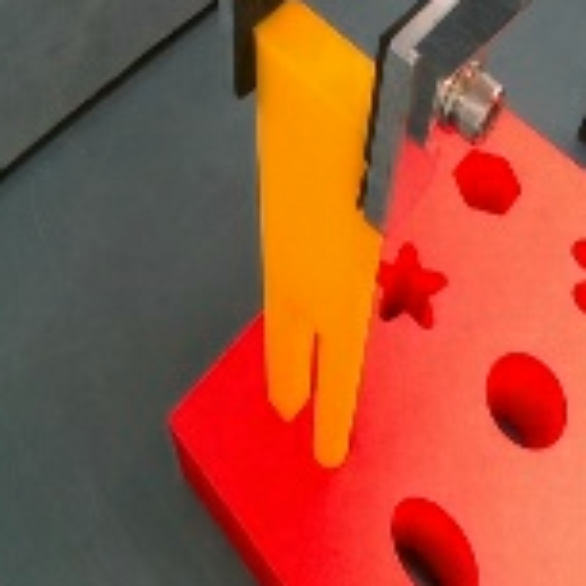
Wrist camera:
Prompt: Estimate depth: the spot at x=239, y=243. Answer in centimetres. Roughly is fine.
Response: Around 36 cm

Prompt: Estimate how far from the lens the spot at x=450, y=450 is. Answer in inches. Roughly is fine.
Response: Around 10 in

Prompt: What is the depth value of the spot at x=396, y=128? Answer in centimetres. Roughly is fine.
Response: Around 12 cm

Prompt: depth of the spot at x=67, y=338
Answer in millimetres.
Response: Around 336 mm

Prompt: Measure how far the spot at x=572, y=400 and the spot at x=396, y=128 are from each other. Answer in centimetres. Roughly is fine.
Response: Around 19 cm

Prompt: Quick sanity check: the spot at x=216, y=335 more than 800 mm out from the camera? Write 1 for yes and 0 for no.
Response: 0

